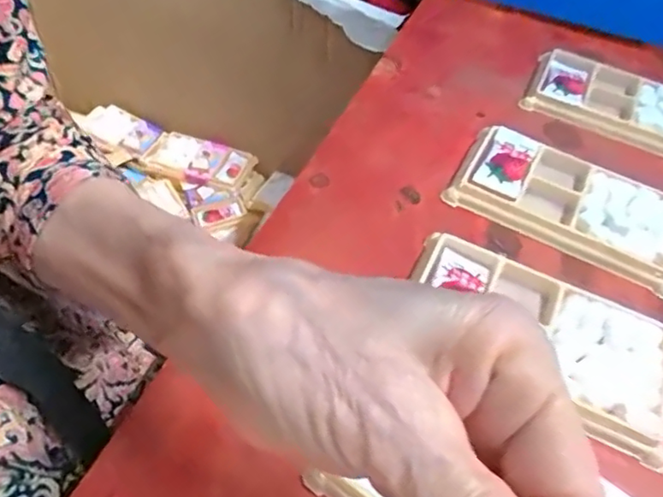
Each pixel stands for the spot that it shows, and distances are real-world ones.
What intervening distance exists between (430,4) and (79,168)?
0.37 meters

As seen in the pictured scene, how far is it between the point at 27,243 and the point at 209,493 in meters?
0.12

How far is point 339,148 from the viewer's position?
386 millimetres

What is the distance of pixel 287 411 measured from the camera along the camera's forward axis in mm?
125

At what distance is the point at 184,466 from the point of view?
23.9 centimetres

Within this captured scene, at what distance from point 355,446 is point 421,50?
1.333 feet

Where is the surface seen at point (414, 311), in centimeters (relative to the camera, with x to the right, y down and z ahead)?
(1.9, 1.5, 13.5)

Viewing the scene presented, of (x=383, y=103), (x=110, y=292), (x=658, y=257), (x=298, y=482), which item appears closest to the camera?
(x=110, y=292)

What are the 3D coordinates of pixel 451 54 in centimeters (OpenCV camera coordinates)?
(9.8, -15.8, 47.1)

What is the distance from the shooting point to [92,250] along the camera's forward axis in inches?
7.88

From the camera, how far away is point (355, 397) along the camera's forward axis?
0.12m

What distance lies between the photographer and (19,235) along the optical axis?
0.23 m

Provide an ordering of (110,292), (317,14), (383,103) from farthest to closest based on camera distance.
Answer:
(317,14)
(383,103)
(110,292)

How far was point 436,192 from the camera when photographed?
359 mm

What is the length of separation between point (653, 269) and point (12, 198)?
0.33 meters

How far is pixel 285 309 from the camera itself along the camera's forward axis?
130 millimetres

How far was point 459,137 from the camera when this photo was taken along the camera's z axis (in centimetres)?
40.3

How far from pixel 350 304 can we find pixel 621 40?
1.591 ft

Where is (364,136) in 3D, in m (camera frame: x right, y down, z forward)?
(0.022, -0.076, 0.392)

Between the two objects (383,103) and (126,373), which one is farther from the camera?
(383,103)

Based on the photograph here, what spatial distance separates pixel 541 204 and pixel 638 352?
0.11 meters

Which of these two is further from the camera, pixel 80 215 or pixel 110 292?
pixel 80 215

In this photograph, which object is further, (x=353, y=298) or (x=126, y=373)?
(x=126, y=373)
